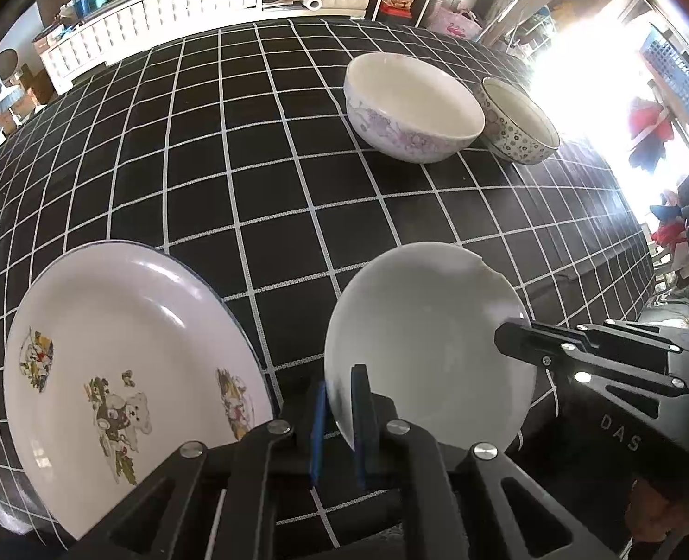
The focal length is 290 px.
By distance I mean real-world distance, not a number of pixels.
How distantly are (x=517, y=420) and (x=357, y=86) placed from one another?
234mm

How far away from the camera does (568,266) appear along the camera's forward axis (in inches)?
8.79

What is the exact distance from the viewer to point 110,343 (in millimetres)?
111

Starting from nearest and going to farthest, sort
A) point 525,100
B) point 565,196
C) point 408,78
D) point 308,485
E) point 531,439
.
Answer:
1. point 308,485
2. point 531,439
3. point 408,78
4. point 525,100
5. point 565,196

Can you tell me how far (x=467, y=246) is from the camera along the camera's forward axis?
0.200 metres

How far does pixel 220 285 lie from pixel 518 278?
222mm

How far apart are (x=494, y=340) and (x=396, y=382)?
60 mm

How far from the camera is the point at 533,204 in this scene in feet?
0.779

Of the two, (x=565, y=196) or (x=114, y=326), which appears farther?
(x=565, y=196)

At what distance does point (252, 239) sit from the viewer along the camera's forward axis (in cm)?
17.0

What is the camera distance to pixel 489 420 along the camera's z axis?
122mm

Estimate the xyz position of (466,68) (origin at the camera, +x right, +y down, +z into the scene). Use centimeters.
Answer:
(18.7, -32.9, 31.6)

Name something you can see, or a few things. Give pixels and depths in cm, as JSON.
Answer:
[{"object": "worktop", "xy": [251, 181], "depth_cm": 18.3}]

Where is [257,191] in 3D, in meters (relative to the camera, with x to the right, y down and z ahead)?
(-0.059, -0.061, 0.181)

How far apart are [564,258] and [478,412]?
204 millimetres

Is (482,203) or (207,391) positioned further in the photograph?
(482,203)

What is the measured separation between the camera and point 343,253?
178mm

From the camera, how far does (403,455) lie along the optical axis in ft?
0.211
